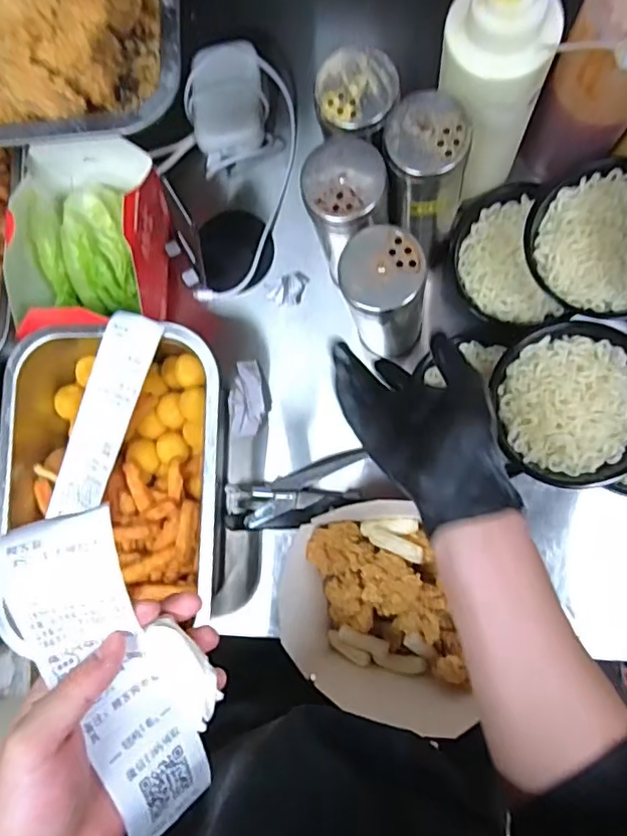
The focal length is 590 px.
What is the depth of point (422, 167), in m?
0.471
